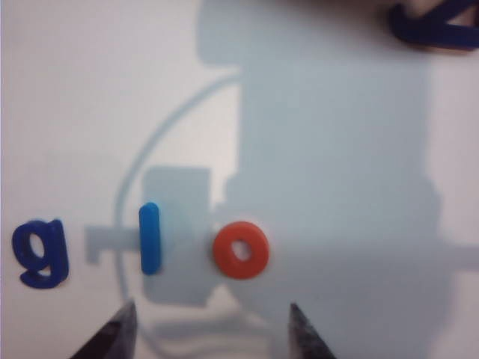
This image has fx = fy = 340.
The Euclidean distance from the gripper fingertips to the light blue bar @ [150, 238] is 66 mm.
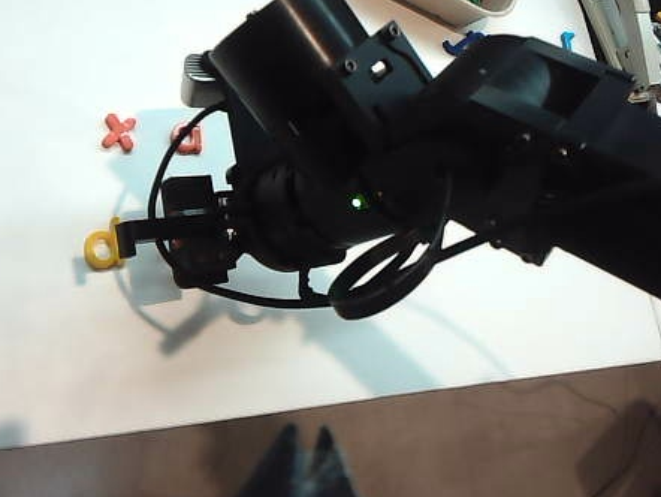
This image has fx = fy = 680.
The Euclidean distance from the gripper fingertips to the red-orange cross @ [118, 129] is 411 mm.
